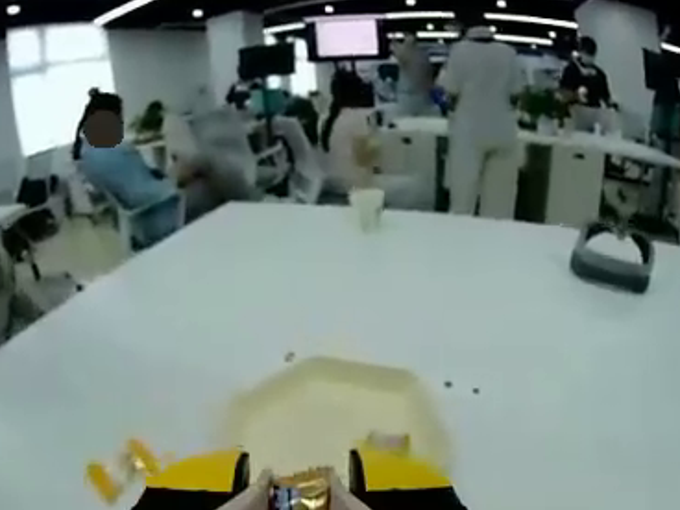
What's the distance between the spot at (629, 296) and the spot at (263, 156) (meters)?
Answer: 2.22
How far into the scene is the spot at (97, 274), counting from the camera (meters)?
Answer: 2.50
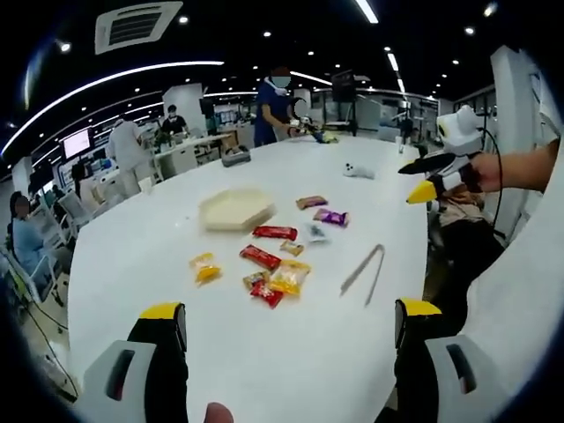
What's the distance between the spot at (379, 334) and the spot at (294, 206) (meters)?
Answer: 0.39
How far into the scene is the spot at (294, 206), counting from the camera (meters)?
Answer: 0.52
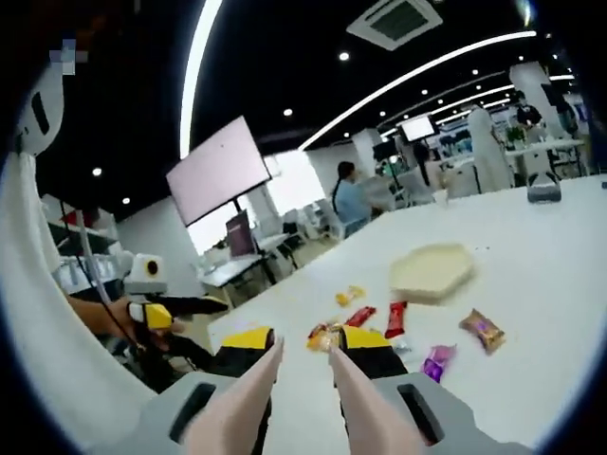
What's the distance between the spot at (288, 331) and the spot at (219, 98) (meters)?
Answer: 3.12
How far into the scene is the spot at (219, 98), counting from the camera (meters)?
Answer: 2.22
